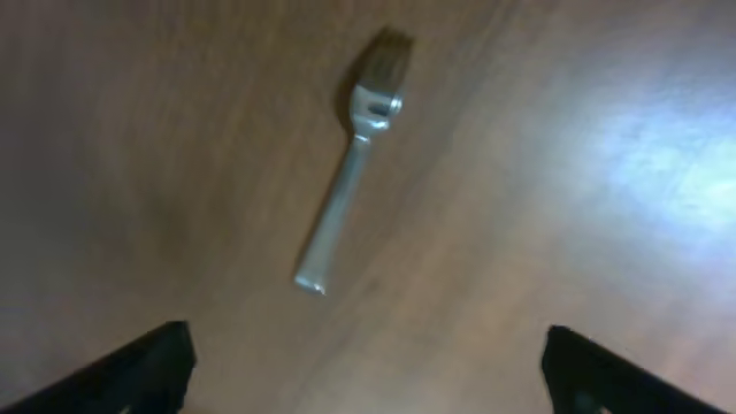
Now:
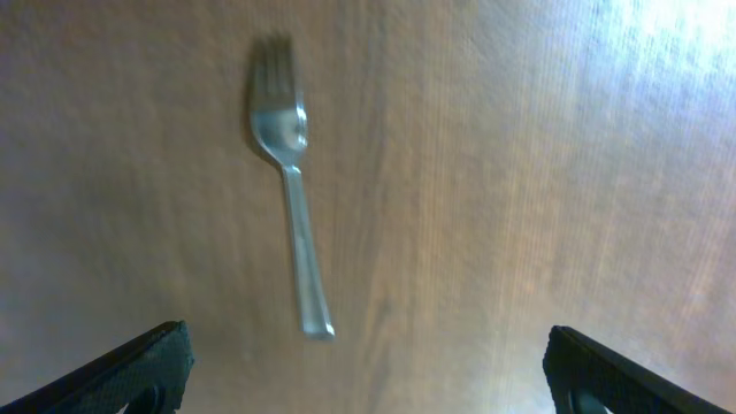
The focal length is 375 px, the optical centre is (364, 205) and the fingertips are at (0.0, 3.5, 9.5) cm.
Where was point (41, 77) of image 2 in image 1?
out of view
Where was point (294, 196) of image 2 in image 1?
[352, 162]
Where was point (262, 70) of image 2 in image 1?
[382, 52]
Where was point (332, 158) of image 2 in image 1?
[396, 148]
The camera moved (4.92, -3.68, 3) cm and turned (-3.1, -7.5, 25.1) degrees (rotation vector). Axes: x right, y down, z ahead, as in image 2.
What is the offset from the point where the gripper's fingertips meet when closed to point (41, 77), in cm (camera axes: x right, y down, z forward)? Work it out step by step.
Match in image 1: out of view, so can't triangulate
Depth ≈ 21.1 cm
Right of the camera ≈ -18.4 cm
Down from the camera ≈ -7.3 cm
Offset = (right, down, depth) − fingertips = (-18.4, -7.3, 21.1) − (0.0, 3.5, 9.5) = (-18.4, -10.8, 11.6) cm
Between the fingers? no
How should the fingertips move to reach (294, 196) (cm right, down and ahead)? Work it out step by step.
Match in image 1: (352, 162)
Lens distortion: small
Without the rotation = (352, 162) rotated by (3.1, 7.5, -25.1) degrees = (378, 140)
Parallax in x = 378 − 294 = 84 px
Pixels from centre = 378 − 364 = 14 px
Depth = (focal length × move right − pixels from centre × move ahead) ÷ parallax = (375 × 4.92 − 14 × 3) ÷ 84 = (1845 − 42) ÷ 84 = 1803 ÷ 84 = 21.5 cm
Right of the camera = (x − centre x) × depth ÷ focal length = (294 − 364) × 21.5 ÷ 375 = -4.0 cm
Down from the camera = (y − centre y) × depth ÷ focal length = (196 − 205) × 21.5 ÷ 375 = -0.5 cm
Offset = (right, down, depth) − fingertips = (-4.0, -0.5, 21.5) − (0.0, 3.5, 9.5) = (-4.0, -4.0, 12.0) cm
Between the fingers? no
